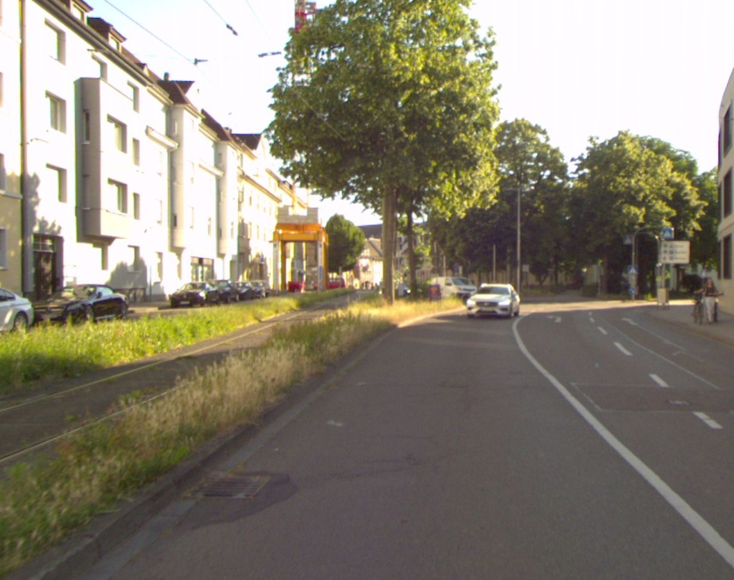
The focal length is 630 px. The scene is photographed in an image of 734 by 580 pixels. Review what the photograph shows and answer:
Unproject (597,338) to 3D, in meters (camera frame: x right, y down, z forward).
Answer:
(8.65, 1.79, 22.23)

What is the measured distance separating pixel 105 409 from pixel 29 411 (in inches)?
38.6

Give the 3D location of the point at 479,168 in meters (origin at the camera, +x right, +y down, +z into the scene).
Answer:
(5.33, -5.47, 28.05)

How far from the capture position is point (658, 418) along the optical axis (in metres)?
8.64

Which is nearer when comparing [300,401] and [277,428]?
[277,428]

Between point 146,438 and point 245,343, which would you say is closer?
point 146,438

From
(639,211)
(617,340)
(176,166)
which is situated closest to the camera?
(617,340)

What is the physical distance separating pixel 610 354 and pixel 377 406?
35.9ft

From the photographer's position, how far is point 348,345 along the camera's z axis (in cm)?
1290

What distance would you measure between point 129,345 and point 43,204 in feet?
61.2

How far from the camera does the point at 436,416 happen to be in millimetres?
8962

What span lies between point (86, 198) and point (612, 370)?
2746cm

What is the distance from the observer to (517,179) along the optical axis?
5975 centimetres

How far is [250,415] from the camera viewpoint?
7013mm

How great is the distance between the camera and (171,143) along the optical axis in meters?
43.7

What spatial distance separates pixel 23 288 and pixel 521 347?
20.8 meters

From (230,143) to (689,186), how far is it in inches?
2029

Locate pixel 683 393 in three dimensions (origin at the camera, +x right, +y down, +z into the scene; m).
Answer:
(5.78, 1.89, 10.70)

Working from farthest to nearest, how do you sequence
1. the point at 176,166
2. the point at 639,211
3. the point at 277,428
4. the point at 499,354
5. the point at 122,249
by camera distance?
the point at 639,211
the point at 176,166
the point at 122,249
the point at 499,354
the point at 277,428

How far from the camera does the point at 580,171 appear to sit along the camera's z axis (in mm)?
61053

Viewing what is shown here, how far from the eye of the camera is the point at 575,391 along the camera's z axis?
10818 mm

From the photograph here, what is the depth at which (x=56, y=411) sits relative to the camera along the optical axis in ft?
30.2
